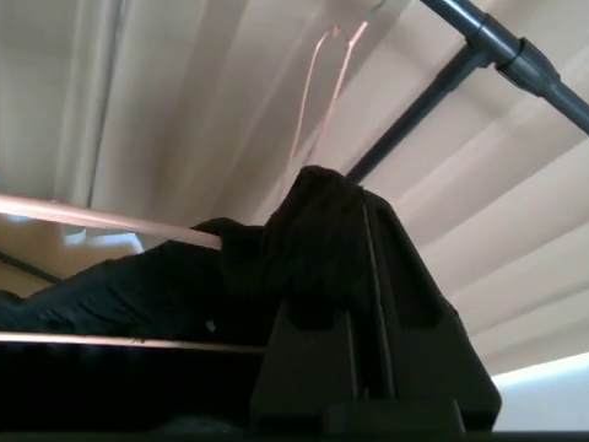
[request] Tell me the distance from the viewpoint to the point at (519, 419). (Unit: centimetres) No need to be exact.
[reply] 108 cm.
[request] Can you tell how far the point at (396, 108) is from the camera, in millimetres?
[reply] 679 mm.
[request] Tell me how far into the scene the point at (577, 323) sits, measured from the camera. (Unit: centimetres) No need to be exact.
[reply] 101 cm.
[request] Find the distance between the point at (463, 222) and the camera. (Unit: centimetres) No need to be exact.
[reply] 84 cm.
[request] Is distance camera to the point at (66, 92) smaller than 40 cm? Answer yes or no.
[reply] No.
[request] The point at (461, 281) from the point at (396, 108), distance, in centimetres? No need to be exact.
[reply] 53 cm.
